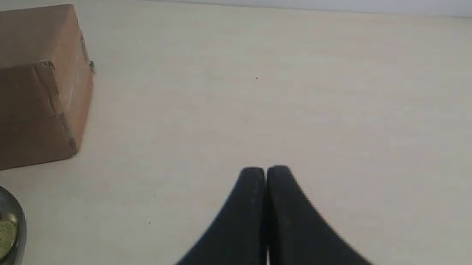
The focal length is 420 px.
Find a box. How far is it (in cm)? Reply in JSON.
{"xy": [28, 84], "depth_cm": 35.4}
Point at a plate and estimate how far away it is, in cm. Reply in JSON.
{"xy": [19, 221], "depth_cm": 32.5}
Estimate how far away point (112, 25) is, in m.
0.643
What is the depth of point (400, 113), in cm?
44.3
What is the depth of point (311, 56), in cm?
54.9
